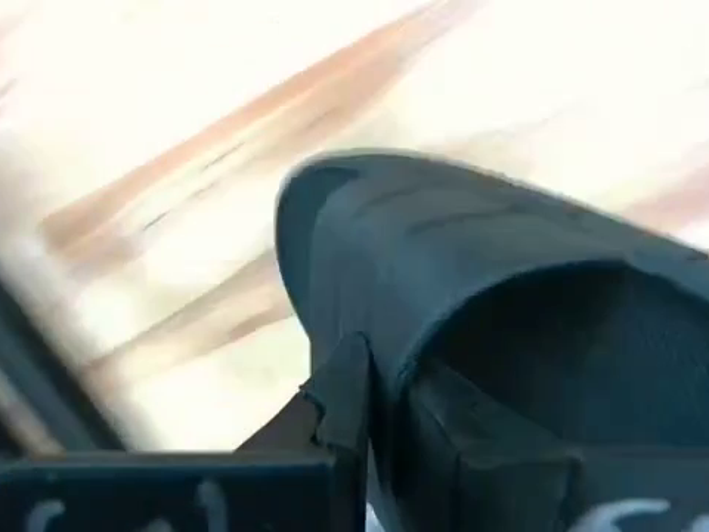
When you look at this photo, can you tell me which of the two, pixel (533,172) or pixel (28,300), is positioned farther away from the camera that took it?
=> When pixel (533,172) and pixel (28,300) are compared by camera distance, the farther is pixel (28,300).
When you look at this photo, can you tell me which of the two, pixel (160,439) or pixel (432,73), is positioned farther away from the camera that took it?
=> When pixel (160,439) and pixel (432,73) are compared by camera distance, the farther is pixel (160,439).
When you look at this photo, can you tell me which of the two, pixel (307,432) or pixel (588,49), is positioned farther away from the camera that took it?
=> When pixel (307,432) and pixel (588,49) are compared by camera distance, the farther is pixel (588,49).
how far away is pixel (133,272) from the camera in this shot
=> The depth of pixel (133,272) is 22.4 cm.
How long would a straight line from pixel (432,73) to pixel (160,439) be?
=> From pixel (432,73) to pixel (160,439) it is 22.4 cm.
